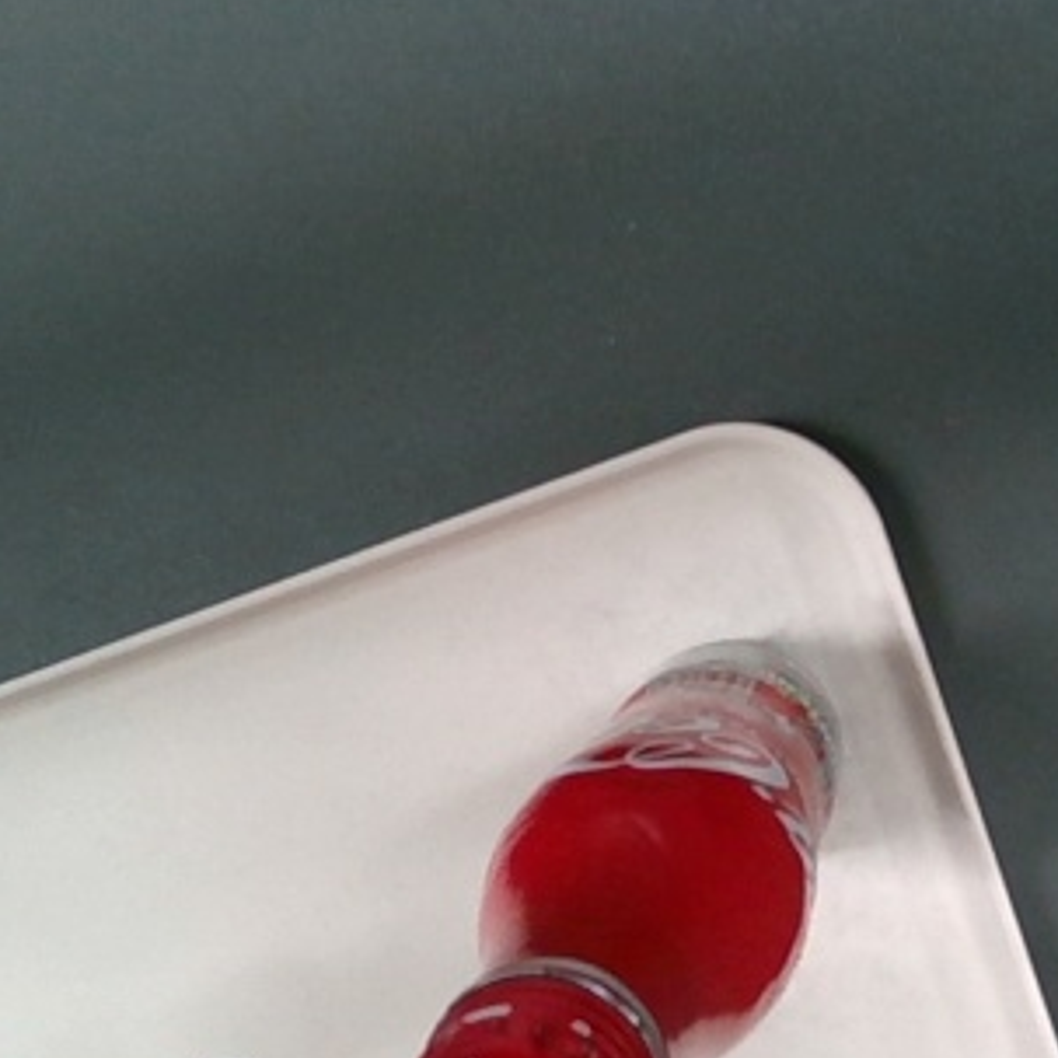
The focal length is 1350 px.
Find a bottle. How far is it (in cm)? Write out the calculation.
Position in the image: (651, 881)
Edges: (492, 860), (733, 1040)
Size in pixels = √((733 - 492)² + (1040 - 860)²) = 301 px
Physical size ≈ 4.3 cm
Distance = focal length × physical size / size in pixels = 1350 × 4.3 / 301 = 19.3 cm
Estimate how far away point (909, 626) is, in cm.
29.9
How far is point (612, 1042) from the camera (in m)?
0.144
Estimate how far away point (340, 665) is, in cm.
31.7
